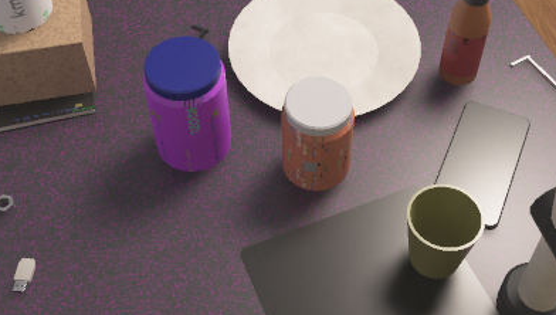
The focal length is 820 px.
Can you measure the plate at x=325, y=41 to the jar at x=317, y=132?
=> about 0.247m
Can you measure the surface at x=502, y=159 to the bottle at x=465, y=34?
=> about 0.147m
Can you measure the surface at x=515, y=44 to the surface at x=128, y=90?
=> about 0.490m
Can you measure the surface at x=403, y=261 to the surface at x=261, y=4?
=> about 0.396m
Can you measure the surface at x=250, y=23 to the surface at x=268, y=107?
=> about 0.129m
